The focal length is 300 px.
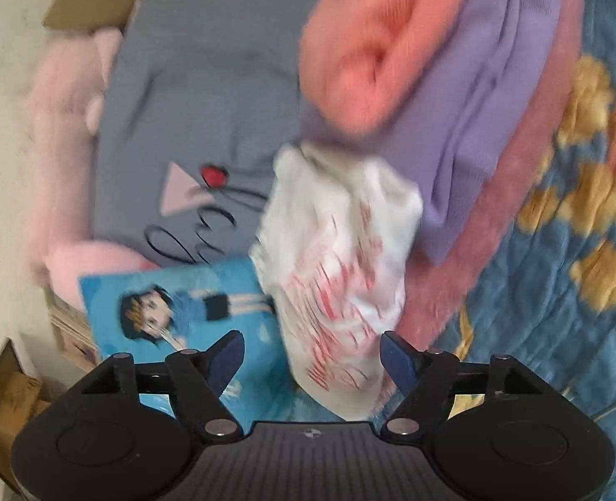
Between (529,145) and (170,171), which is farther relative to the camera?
(170,171)

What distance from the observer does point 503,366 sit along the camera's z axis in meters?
0.075

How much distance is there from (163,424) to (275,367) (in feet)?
1.310

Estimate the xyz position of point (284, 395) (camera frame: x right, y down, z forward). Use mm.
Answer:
(-36, 215, 429)

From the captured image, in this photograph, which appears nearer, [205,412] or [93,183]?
[205,412]

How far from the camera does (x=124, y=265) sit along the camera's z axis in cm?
47.8

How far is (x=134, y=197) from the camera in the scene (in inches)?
20.08

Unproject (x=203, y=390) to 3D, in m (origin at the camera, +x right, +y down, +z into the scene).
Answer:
(-0.027, 0.035, 0.070)

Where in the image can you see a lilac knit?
(491, 113)

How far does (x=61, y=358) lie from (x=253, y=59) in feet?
3.864

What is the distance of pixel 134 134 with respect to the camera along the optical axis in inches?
18.13

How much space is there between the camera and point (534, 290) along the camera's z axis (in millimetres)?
146

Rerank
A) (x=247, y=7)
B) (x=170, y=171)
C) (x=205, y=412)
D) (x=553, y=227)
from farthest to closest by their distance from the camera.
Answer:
(x=170, y=171) → (x=247, y=7) → (x=553, y=227) → (x=205, y=412)

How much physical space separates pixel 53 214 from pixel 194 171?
1.130ft

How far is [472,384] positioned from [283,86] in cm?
46.1

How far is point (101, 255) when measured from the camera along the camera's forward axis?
485 mm

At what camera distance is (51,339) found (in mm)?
806

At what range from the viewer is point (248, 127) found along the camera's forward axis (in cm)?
45.3
